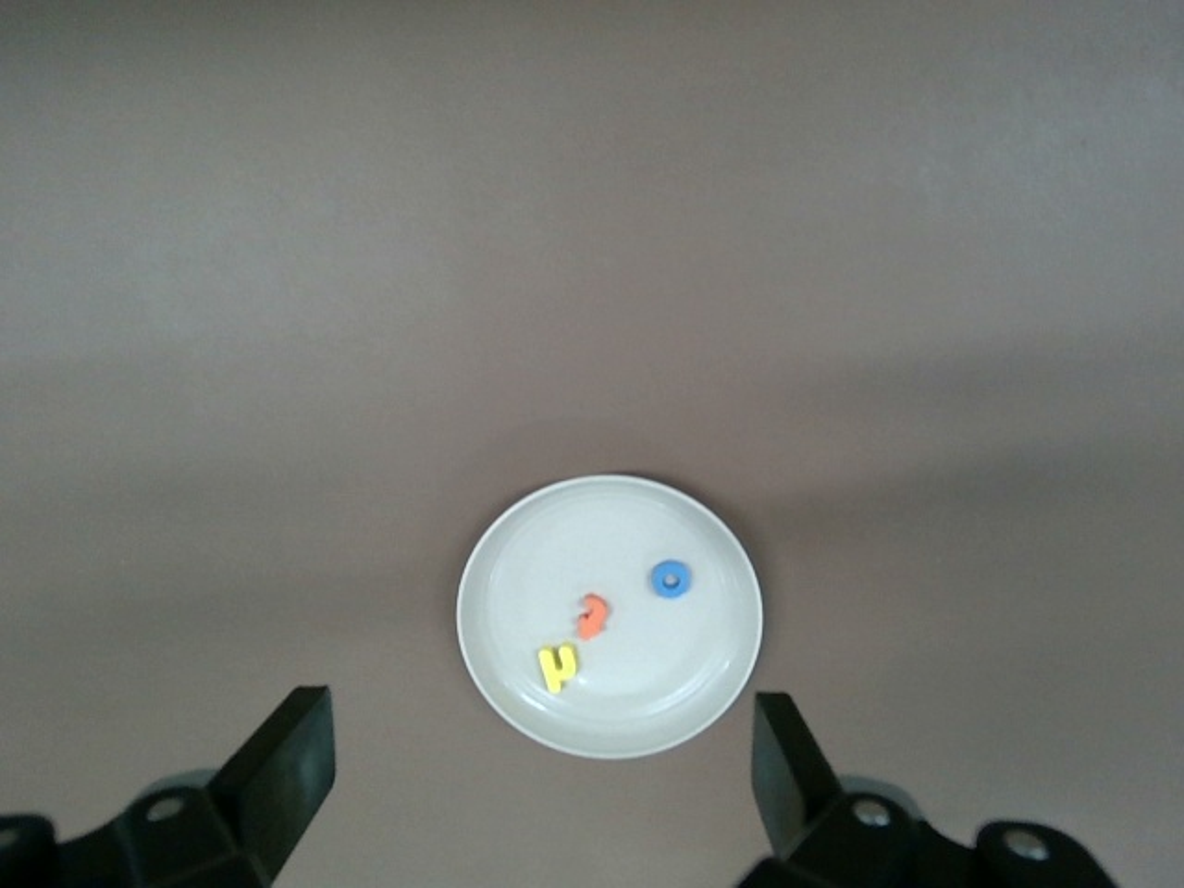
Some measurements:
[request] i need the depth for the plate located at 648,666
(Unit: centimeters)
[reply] 49.0 cm
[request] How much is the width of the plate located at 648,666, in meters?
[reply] 0.196 m
